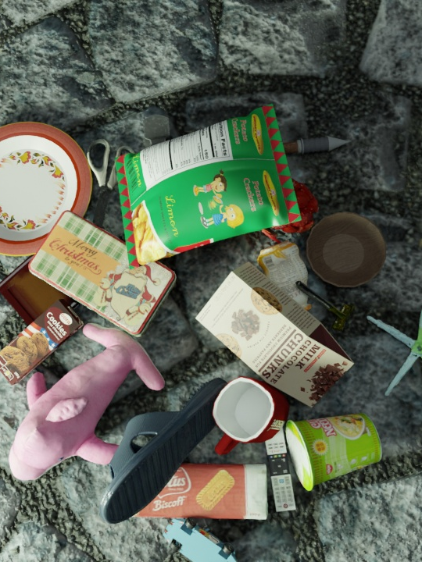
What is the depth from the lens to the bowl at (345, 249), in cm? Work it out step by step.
Edge pixels: (306, 249), (385, 249)
Real span across the line of sight ≈ 12.0 cm
Span in pixels = 385 − 306 = 79 px
Focal length ≈ 720 px
Depth = focal length × real span ÷ span in pixels = 720 × 12.0 ÷ 79 = 109.4 cm
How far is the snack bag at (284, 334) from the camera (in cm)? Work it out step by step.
Edge pixels: (219, 286), (331, 386)
Real span across the line of sight ≈ 21.7 cm
Span in pixels = √((331 − 219)² + (386 − 286)²) = 150 px
Depth = focal length × real span ÷ span in pixels = 720 × 21.7 ÷ 150 = 104.2 cm
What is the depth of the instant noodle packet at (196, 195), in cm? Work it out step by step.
Edge pixels: (120, 208), (287, 162)
Real span across the line of sight ≈ 25.2 cm
Span in pixels = √((287 − 120)² + (208 − 162)²) = 173 px
Depth = focal length × real span ÷ span in pixels = 720 × 25.2 ÷ 173 = 104.9 cm
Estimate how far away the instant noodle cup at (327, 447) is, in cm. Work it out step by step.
Edge pixels: (291, 459), (377, 432)
Real span across the line of sight ≈ 12.6 cm
Span in pixels = √((377 − 291)² + (459 − 432)²) = 90 px
Depth = focal length × real span ÷ span in pixels = 720 × 12.6 ÷ 90 = 100.8 cm
